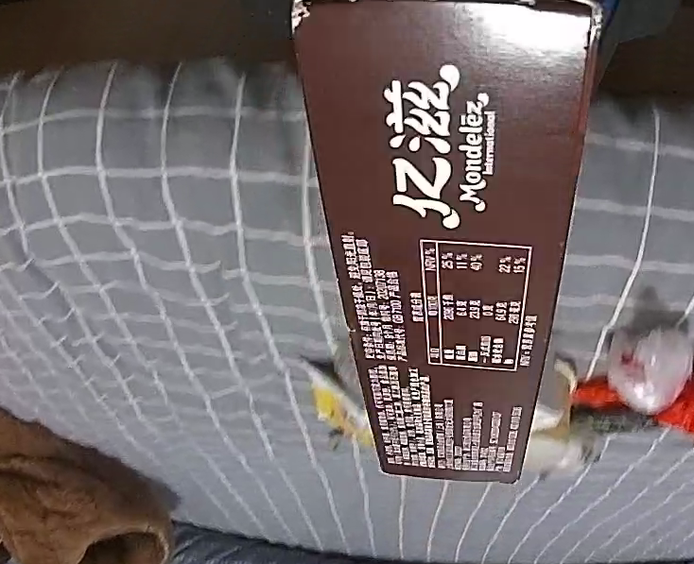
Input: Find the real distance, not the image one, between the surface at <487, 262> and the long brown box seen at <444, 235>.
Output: 1.0 centimetres.
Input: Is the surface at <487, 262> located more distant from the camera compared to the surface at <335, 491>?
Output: No.
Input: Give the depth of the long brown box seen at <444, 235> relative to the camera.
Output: 10.1 centimetres.
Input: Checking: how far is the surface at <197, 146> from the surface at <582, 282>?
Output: 24.5 centimetres.
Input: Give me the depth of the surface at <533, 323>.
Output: 11.3 centimetres.
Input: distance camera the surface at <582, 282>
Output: 33.5 centimetres.
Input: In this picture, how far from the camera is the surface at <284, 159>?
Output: 32.3 centimetres.
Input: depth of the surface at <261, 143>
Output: 32.3 centimetres.
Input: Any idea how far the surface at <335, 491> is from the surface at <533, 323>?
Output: 68.5 centimetres.
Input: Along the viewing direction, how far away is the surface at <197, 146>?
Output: 33.1 centimetres.
